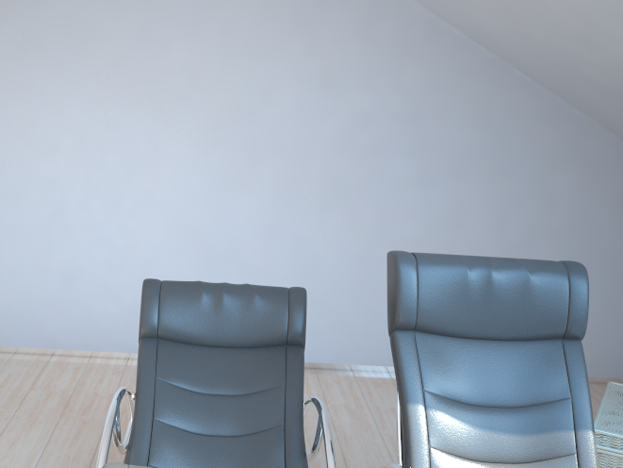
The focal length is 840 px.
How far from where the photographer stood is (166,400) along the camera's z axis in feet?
10.8

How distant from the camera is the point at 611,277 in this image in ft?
18.7

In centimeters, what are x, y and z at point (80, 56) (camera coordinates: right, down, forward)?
(-142, -110, 511)

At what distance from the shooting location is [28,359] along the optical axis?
5.28 meters

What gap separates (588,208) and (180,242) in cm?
268

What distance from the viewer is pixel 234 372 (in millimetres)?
3490

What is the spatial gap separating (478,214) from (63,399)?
112 inches

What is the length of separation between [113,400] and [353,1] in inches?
125

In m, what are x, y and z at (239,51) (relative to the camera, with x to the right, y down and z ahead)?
(-0.45, -1.13, 5.21)

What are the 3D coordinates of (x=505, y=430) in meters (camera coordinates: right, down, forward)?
(0.68, 0.69, 2.97)

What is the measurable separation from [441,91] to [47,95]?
2471mm

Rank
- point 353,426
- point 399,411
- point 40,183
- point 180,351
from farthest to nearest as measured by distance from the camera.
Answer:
1. point 40,183
2. point 353,426
3. point 180,351
4. point 399,411

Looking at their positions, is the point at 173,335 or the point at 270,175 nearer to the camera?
the point at 173,335

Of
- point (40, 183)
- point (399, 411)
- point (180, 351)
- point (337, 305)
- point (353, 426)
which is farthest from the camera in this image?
point (337, 305)

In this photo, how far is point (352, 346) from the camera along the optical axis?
18.4ft

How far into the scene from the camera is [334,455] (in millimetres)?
2815

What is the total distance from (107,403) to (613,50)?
10.5 feet

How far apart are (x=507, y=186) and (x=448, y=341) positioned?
263 cm

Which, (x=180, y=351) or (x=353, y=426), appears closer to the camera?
(x=180, y=351)

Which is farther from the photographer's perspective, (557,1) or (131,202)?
(131,202)

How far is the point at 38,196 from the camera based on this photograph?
5230 millimetres

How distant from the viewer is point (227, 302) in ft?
11.9

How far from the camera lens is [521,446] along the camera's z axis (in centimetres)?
295
